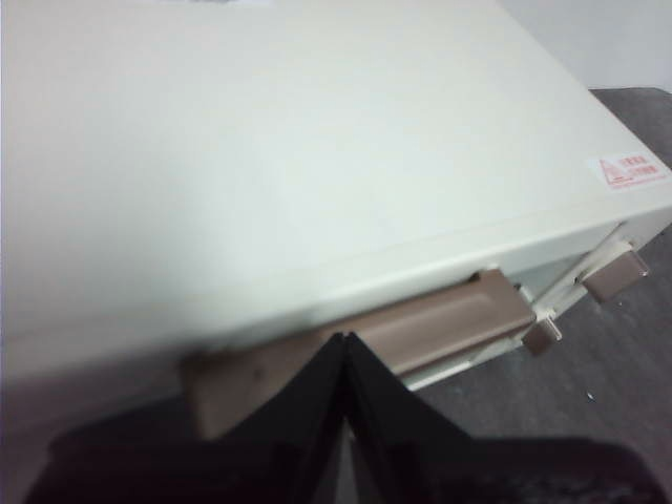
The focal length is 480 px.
Between the spot at x=471, y=259 and the spot at x=203, y=387, the one lying at greater depth is the spot at x=471, y=259.
The spot at x=14, y=46 appears at a camera distance of 19.5 centimetres.
From the spot at x=279, y=440 to the spot at x=203, y=387 it is 7.2 centimetres.
The spot at x=471, y=259 and the spot at x=163, y=37 are 17.4 centimetres apart.
From where the picture was taken, the spot at x=279, y=440 is about 7.8 centimetres away.
The spot at x=395, y=244 has a depth from the camera of 18.1 centimetres.
